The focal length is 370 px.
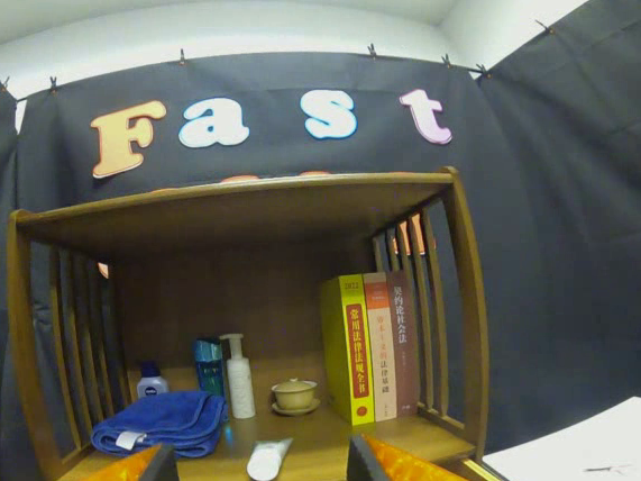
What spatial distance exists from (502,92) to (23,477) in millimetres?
2554

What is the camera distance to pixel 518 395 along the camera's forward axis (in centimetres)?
106.6

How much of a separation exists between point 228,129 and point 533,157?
1282 mm

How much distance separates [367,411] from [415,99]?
142.2 cm

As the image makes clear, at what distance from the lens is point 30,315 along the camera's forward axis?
0.32 meters

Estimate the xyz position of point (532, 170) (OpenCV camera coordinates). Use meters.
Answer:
(0.952, -0.399, 1.422)

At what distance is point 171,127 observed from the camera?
117.1 cm

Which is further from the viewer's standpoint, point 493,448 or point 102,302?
point 493,448

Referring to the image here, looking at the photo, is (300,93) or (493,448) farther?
(300,93)

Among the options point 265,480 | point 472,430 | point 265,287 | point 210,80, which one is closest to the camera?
point 265,480

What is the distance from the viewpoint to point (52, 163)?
3.362 ft

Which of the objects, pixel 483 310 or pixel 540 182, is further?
pixel 540 182

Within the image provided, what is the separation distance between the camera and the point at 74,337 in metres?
0.43

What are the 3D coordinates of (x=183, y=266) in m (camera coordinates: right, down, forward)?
(-0.269, 0.055, 0.690)

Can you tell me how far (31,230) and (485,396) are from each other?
1.979ft

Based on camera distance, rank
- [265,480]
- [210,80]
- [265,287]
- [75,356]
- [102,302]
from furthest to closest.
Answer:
[210,80]
[265,287]
[102,302]
[75,356]
[265,480]

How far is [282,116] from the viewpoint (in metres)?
1.27

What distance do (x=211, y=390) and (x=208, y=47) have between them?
5.063 feet

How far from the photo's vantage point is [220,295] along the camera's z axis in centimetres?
68.8

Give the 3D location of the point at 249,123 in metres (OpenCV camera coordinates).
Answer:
(-0.231, -0.486, 1.234)

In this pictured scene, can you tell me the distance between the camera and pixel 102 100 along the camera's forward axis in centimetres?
115.9

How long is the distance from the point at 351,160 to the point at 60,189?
3.315 ft

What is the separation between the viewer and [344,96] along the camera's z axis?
136.9 cm
